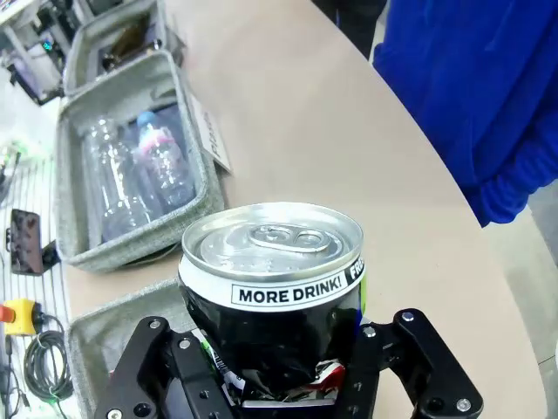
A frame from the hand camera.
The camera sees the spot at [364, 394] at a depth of 80 mm.
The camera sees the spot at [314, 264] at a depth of 101 mm.
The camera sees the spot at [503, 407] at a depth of 284 mm.
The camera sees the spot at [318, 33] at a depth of 744 mm.
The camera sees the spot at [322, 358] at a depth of 103 mm.
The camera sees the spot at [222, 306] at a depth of 96 mm.
